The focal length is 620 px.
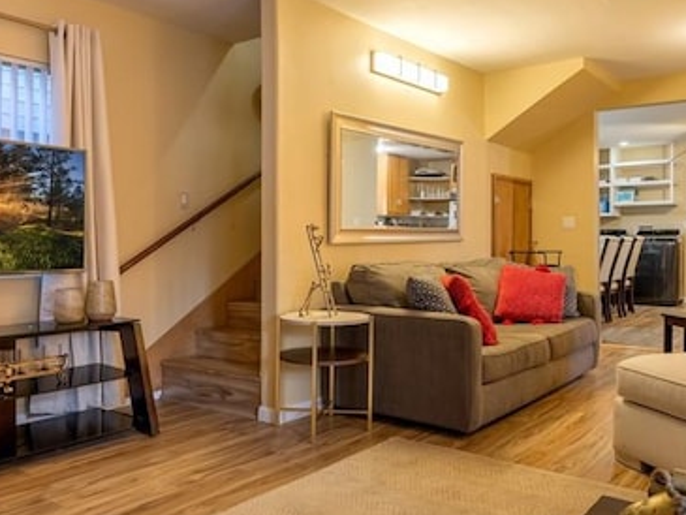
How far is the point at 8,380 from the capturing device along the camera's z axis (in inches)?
125

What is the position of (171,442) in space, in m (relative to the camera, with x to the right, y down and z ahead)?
(-0.89, 0.97, 3.47)

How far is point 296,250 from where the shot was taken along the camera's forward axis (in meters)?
3.92

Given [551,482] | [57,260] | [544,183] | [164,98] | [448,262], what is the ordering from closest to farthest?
[551,482], [57,260], [164,98], [448,262], [544,183]

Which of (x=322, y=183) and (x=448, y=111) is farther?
(x=448, y=111)

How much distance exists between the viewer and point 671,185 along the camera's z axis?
9.29m

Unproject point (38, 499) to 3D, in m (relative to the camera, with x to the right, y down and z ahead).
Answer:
(-1.25, 1.00, 2.79)

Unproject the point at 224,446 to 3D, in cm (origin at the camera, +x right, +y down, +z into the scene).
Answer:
(-60, 98, 339)

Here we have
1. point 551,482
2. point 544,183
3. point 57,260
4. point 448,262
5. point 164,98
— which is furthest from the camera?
point 544,183

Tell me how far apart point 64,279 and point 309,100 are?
1794 mm

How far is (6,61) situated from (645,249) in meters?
8.52

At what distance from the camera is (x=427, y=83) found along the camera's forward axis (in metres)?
4.92

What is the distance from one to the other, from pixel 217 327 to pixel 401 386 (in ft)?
5.79

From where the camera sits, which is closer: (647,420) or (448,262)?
(647,420)

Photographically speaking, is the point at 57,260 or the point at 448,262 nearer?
the point at 57,260

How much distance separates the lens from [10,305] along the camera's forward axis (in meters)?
3.66

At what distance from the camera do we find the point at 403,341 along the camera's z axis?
360 cm

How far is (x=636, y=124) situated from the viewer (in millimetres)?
8018

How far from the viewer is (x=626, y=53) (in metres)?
4.89

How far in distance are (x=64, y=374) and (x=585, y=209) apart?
5.01m

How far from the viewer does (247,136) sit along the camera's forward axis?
5172 mm

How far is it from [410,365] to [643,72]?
12.7ft

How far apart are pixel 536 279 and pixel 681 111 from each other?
13.0 feet
